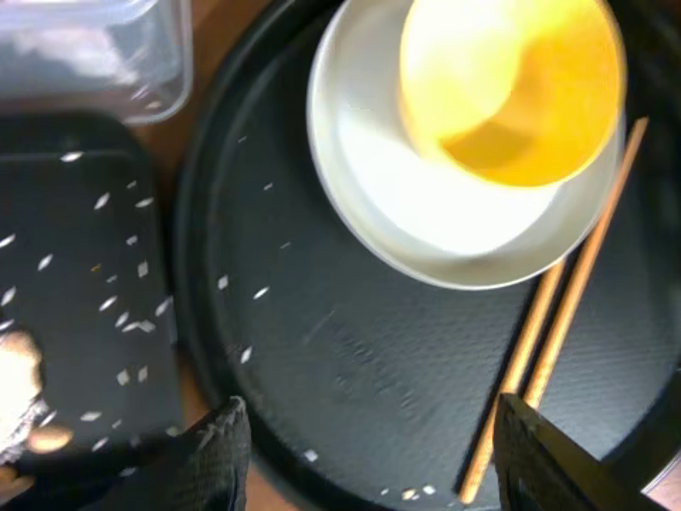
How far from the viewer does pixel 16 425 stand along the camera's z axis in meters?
0.236

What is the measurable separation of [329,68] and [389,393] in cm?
18.5

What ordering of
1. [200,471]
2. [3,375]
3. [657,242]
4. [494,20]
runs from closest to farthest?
[200,471] → [3,375] → [494,20] → [657,242]

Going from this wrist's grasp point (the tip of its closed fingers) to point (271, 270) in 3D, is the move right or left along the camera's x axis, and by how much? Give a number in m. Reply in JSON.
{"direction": "left", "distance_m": 0.043}

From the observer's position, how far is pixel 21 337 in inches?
9.31

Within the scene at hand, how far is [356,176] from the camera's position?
260 millimetres

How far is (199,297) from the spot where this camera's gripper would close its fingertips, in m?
0.170

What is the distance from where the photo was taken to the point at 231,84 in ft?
0.792

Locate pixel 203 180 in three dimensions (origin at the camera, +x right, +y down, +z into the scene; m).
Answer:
(-0.071, -0.039, 0.245)

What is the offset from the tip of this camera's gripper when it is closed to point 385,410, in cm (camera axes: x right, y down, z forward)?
(2.0, 5.7, 17.3)

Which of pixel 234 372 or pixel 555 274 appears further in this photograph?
pixel 555 274

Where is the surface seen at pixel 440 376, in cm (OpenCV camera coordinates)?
(6.0, 7.3, 27.3)

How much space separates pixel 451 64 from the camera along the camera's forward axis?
0.264m

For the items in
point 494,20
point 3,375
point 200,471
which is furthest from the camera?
point 494,20

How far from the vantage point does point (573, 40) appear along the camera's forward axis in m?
0.244

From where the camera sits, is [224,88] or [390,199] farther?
[390,199]

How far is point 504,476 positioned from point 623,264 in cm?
26.2

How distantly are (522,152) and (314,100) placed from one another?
126 mm

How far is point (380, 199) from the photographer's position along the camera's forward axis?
263 mm

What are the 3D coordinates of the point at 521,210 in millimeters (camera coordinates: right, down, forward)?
(112, -28, 278)

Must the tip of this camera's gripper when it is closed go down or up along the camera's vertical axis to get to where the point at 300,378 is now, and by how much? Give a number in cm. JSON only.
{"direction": "down", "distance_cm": 3.4}

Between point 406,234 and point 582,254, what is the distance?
11.9cm

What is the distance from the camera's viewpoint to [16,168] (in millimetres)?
236

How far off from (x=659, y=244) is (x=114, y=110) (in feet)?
1.120

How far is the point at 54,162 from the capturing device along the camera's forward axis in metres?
0.238

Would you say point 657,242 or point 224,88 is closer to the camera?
point 224,88

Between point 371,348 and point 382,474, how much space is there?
75mm
